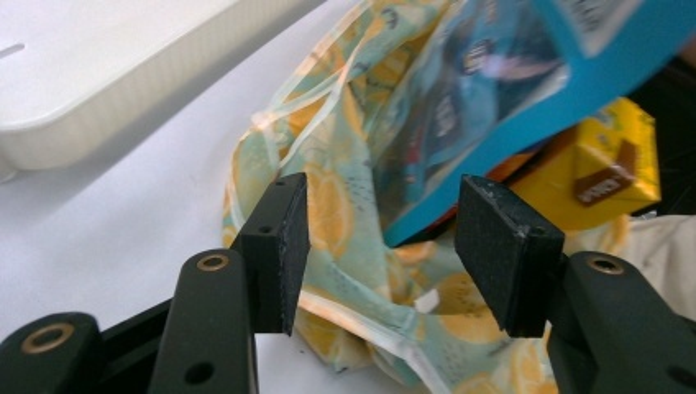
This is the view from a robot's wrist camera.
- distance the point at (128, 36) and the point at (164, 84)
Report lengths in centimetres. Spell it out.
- Five centimetres
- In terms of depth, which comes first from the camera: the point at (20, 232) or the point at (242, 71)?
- The point at (20, 232)
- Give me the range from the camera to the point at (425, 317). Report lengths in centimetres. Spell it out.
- Fourteen centimetres
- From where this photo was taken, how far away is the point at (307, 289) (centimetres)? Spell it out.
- Fifteen centimetres
